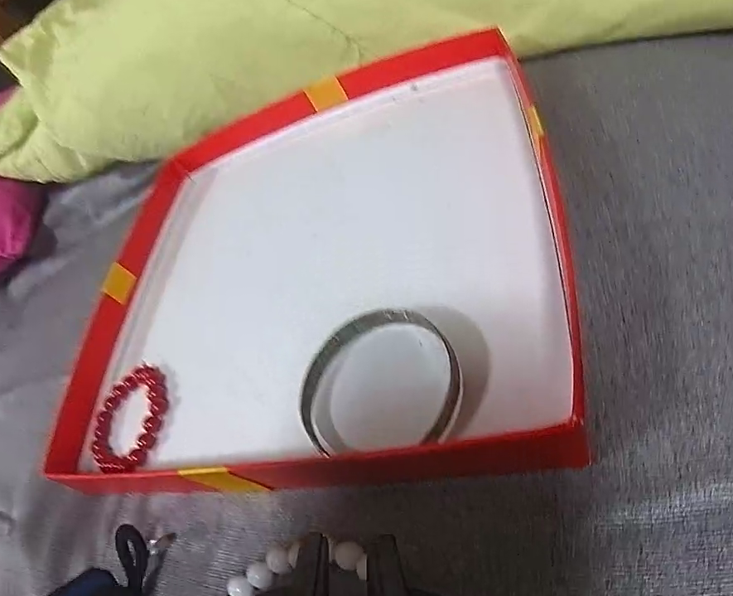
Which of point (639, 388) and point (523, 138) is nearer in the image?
point (639, 388)

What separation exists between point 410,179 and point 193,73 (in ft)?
0.712

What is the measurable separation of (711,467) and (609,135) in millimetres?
169

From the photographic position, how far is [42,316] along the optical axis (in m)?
0.441

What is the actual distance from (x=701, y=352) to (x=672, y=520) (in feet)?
0.191

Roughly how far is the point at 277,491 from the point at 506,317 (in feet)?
0.353

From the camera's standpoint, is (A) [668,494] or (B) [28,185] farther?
(B) [28,185]

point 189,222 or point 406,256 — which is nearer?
point 406,256

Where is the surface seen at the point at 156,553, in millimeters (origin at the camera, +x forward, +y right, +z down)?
(190, -93, 109)

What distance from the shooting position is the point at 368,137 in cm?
30.4

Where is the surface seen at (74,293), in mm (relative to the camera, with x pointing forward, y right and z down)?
(425, -272, -17)

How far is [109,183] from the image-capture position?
19.86 inches

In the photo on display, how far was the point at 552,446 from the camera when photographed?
0.421 ft

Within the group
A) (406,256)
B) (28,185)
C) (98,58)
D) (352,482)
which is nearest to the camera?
(352,482)

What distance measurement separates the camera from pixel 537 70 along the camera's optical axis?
291 millimetres

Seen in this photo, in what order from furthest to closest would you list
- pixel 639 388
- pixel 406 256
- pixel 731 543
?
pixel 406 256
pixel 639 388
pixel 731 543

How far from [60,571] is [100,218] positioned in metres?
0.420

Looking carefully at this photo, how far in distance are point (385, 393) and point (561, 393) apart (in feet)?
0.208

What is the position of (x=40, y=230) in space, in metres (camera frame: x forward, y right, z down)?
(0.550, -0.406, -0.108)

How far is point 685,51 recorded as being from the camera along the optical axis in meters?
0.251

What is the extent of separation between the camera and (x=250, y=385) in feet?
0.722

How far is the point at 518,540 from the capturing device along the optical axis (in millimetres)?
133

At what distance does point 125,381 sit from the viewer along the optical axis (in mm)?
265
